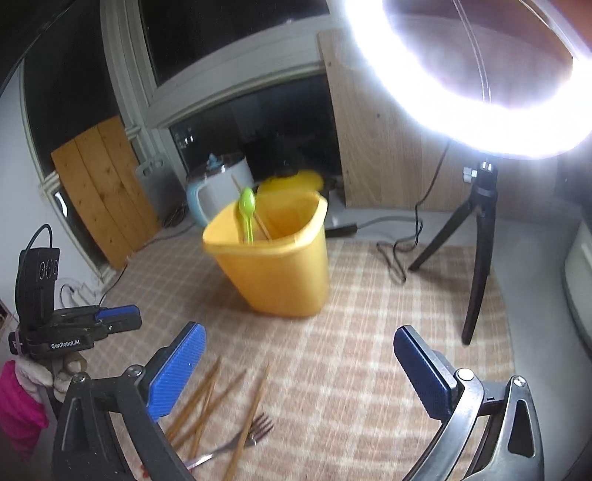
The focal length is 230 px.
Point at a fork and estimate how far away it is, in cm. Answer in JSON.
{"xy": [262, 424], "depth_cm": 20.6}
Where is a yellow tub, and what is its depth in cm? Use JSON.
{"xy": [280, 274], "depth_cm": 24.9}
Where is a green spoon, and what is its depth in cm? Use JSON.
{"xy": [247, 197], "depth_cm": 30.6}
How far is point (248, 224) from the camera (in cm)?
32.0
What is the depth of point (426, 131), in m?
0.353
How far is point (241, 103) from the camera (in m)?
0.529
